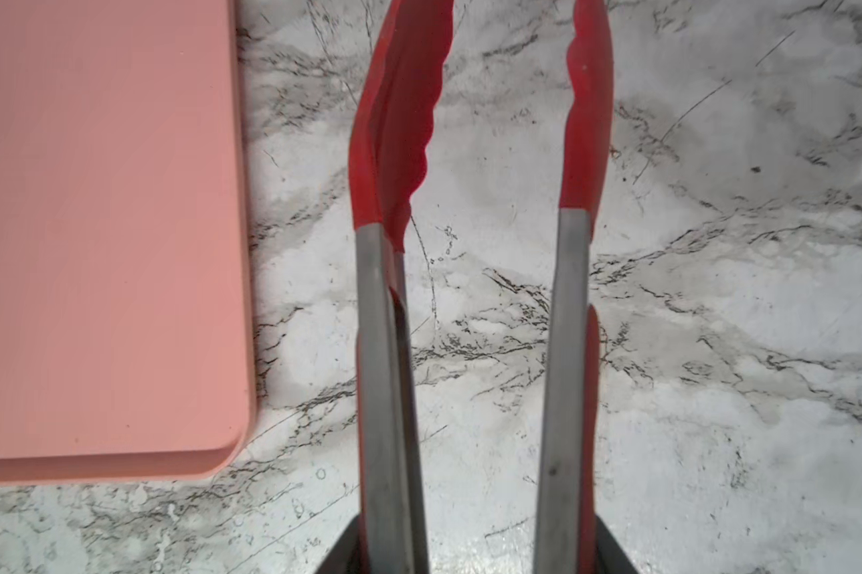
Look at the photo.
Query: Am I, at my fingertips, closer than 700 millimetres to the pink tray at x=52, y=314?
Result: Yes.
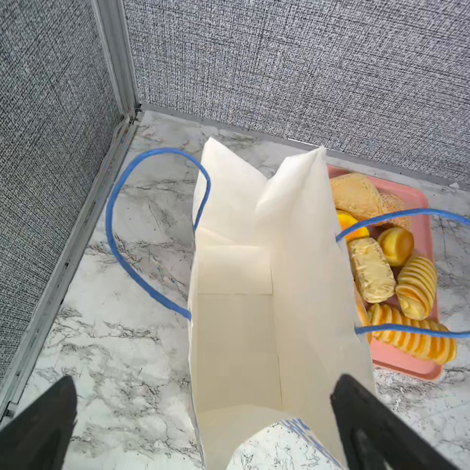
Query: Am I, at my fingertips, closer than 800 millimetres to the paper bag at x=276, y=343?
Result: Yes.
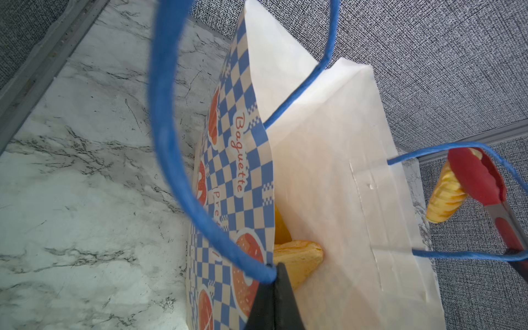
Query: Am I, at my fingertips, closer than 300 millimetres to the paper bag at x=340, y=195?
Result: Yes.
